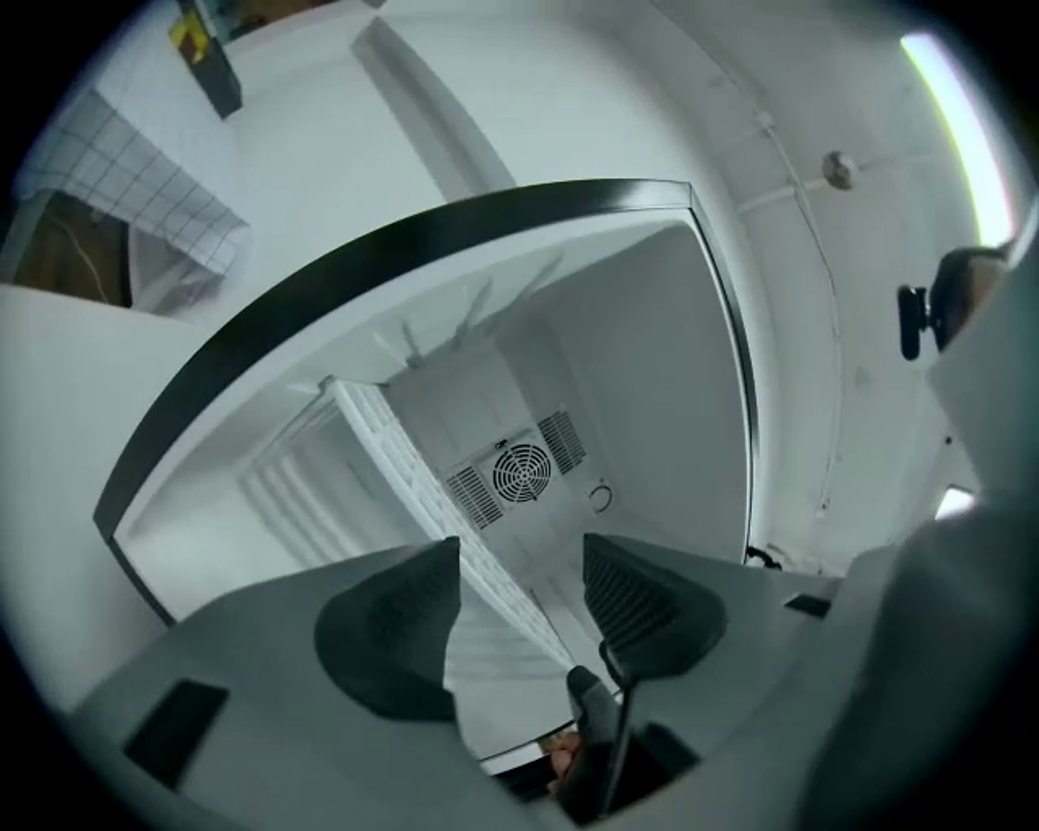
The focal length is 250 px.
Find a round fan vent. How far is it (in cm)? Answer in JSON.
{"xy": [521, 476], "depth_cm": 32.6}
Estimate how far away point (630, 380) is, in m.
0.254
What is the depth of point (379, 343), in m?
0.102
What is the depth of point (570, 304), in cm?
26.1
